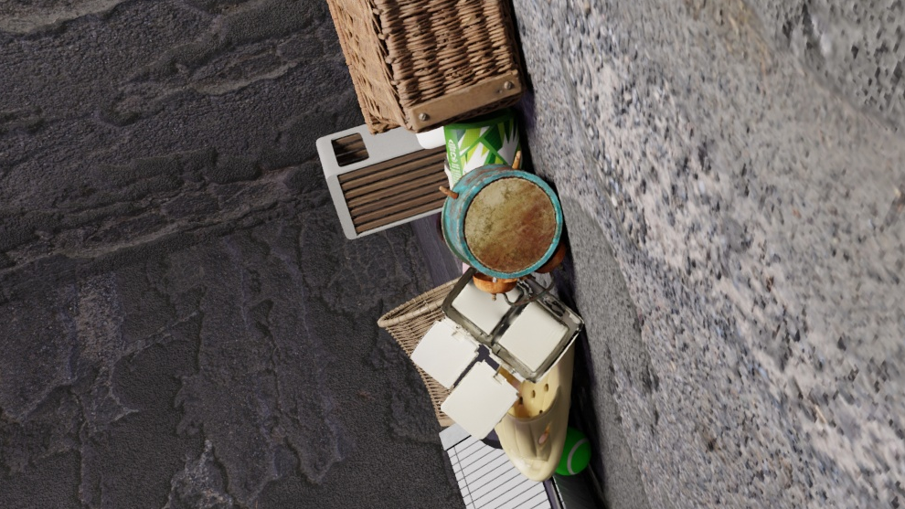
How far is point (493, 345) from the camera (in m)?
0.925
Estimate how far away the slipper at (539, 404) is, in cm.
103.4
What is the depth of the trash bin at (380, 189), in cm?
125.8
